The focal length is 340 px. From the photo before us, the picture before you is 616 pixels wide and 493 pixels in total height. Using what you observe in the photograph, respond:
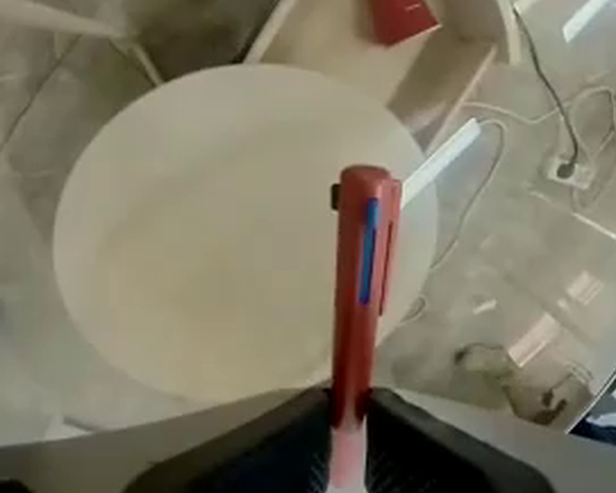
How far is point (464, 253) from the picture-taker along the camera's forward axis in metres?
0.747

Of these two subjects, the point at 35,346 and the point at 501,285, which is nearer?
the point at 35,346

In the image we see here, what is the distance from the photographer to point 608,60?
593 mm

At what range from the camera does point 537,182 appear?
70.9 centimetres

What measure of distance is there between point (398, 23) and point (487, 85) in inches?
12.33

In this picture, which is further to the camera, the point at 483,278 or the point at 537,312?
the point at 537,312

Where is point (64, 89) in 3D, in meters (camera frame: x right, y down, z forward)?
(-0.323, -0.198, 0.385)

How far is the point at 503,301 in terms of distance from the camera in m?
0.901

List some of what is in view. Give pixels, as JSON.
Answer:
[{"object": "red pen", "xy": [362, 289]}]

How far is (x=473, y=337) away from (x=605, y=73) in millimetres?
810

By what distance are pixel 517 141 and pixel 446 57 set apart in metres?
0.334

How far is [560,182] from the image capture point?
0.730 metres

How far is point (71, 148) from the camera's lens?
41.9cm

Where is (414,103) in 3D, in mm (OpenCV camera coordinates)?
(149, -203, 448)

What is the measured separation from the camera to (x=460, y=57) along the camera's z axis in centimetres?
39.5

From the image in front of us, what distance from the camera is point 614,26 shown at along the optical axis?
0.550 meters

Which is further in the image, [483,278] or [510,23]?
[483,278]

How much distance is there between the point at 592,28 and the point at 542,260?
24.98 inches
